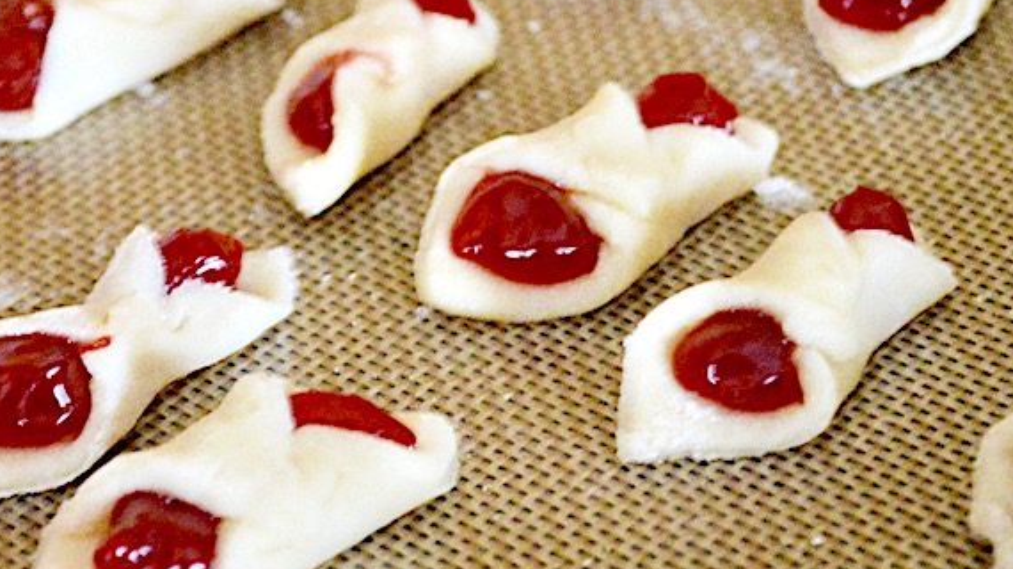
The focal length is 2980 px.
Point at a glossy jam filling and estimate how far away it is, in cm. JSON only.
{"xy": [525, 232], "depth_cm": 38.6}
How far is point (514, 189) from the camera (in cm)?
39.1
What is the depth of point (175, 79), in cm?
43.1
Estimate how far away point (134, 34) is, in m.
0.42
